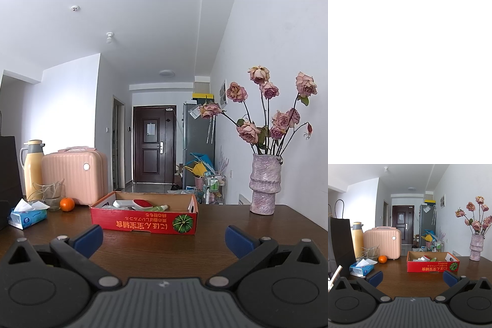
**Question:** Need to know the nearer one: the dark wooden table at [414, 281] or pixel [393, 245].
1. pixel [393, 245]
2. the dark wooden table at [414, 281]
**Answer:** 2.

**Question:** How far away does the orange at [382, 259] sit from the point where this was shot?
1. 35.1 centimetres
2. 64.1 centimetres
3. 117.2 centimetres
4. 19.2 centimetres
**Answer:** 2.

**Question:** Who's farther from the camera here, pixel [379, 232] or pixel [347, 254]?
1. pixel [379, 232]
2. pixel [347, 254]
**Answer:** 1.

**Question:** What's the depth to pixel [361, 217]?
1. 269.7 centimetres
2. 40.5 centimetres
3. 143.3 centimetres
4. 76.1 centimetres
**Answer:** 1.

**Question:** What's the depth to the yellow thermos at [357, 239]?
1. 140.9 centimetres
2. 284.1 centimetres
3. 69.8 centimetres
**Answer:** 3.

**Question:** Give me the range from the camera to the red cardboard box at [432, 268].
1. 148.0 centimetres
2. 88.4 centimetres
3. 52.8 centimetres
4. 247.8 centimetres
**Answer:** 3.

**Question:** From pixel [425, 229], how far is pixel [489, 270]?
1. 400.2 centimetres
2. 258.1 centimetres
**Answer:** 2.

